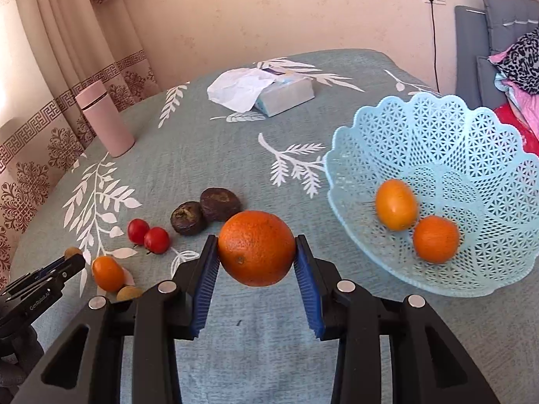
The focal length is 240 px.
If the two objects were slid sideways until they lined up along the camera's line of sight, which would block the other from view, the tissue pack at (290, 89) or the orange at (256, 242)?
the orange
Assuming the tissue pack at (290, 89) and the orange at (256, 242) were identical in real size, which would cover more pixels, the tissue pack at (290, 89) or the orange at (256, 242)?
the orange
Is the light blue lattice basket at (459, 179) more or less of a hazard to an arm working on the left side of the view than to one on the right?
less
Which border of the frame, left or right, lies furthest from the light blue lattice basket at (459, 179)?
left
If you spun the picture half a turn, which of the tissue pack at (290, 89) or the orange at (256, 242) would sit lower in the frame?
the tissue pack
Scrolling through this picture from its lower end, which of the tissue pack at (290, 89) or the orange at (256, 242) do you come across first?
the orange
